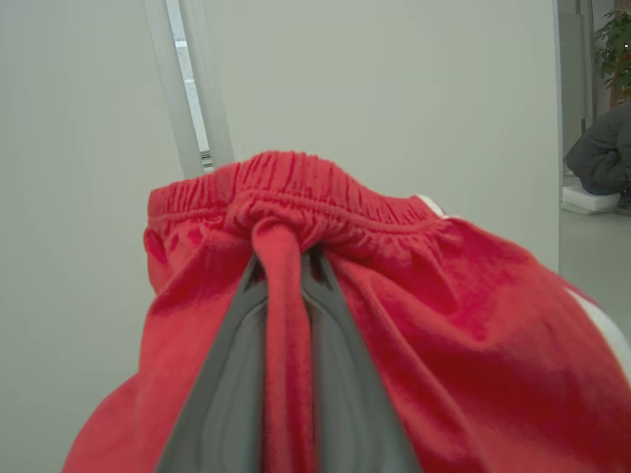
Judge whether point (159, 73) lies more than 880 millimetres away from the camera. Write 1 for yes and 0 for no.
0
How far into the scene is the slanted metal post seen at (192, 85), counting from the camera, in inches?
18.1 inches
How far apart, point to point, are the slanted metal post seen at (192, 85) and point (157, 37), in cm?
8.1 centimetres
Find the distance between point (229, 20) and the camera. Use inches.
18.5 inches
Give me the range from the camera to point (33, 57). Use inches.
14.1 inches
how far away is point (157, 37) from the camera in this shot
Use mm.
426 millimetres
